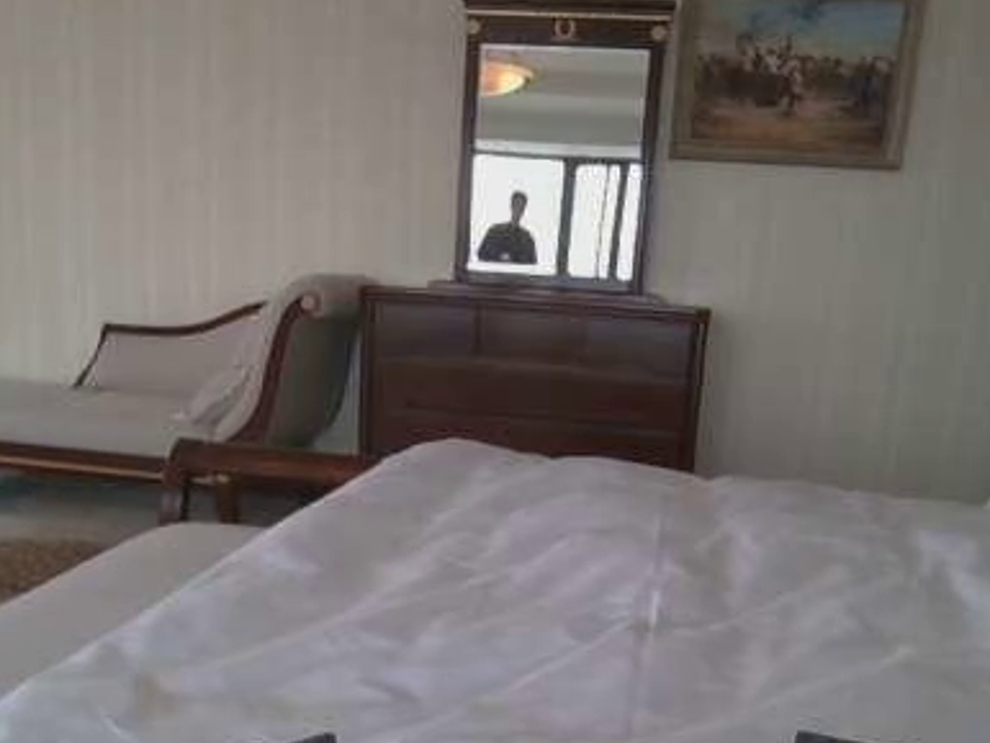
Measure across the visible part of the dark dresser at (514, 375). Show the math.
Physical size ≈ 112.7 cm
Edge pixels: (365, 370), (701, 382)
Size in the image = sqrt((701 - 365)^2 + (382 - 370)^2) = 336 px
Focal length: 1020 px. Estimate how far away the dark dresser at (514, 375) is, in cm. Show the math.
Distance = focal length * physical size / size in the image = 1020 * 112.7 / 336 = 342.1 cm
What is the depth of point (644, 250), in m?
3.657
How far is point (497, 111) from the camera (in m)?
3.620
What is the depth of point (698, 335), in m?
3.275
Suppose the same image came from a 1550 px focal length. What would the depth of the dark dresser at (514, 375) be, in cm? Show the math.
Distance = focal length * physical size / size in the image = 1550 * 112.7 / 336 = 519.9 cm
